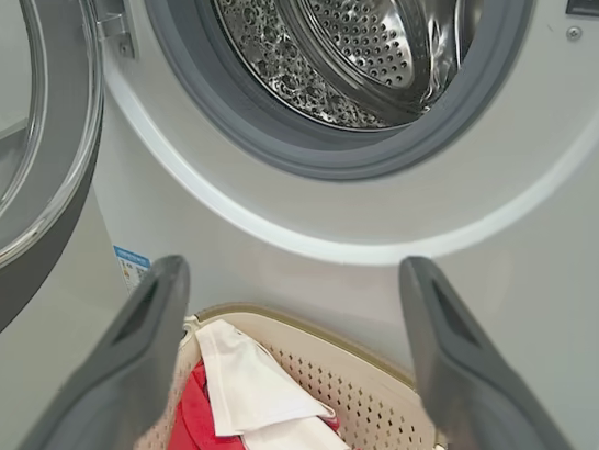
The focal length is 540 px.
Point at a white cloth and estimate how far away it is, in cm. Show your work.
Pixel: (266, 412)
Endpoints: (238, 435), (290, 377)
Size in the image = √((290 - 238)² + (435 - 377)²) = 78 px
Physical size ≈ 7.1 cm
Depth = focal length · physical size / size in the image = 540 · 7.1 / 78 = 49.2 cm
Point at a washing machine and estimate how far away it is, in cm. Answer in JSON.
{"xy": [368, 46], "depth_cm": 74.3}
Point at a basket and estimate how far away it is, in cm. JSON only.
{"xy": [343, 375], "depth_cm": 51.4}
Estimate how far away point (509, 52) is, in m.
0.33
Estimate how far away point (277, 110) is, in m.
0.50
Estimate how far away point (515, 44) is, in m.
0.33
